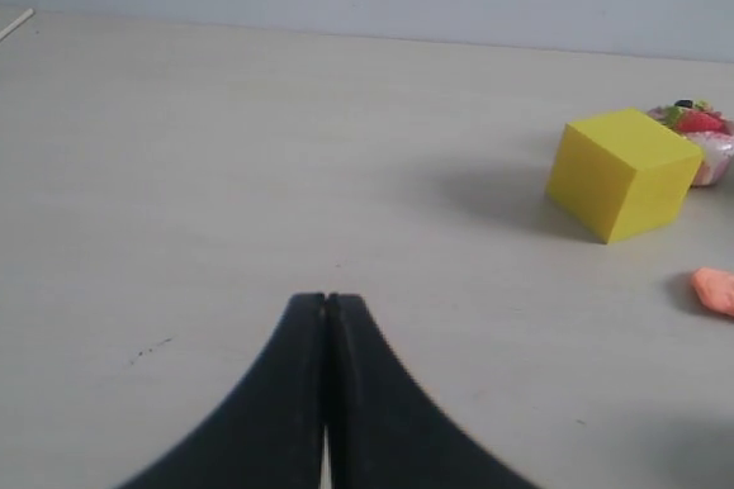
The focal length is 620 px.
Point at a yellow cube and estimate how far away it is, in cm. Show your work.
Pixel: (623, 172)
Opposite edges: (559, 145), (680, 206)
Span in pixels = √((680 - 559)² + (206 - 145)²) = 136 px
Actual span ≈ 8.7 cm
Distance from the camera = focal length × actual span / span in pixels = 620 × 8.7 / 136 = 39.7 cm
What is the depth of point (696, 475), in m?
0.279
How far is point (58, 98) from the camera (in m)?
0.523
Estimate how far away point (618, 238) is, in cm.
40.6
